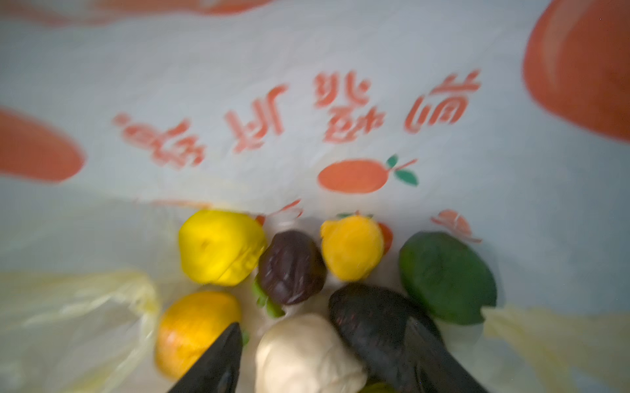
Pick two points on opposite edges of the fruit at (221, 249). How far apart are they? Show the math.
Real size ~ 5.7 cm
Endpoints: (218, 284), (225, 211)
Size in the image = sqrt((225 - 218)**2 + (284 - 211)**2) = 73 px
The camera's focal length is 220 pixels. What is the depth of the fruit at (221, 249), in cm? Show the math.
Depth = focal length * real size / size in the image = 220 * 5.7 / 73 = 17.2 cm
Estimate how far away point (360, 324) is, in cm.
16.0
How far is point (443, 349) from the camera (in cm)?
7.4
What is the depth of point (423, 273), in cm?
17.0
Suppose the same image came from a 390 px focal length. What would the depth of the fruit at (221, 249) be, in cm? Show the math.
Depth = focal length * real size / size in the image = 390 * 5.7 / 73 = 30.5 cm
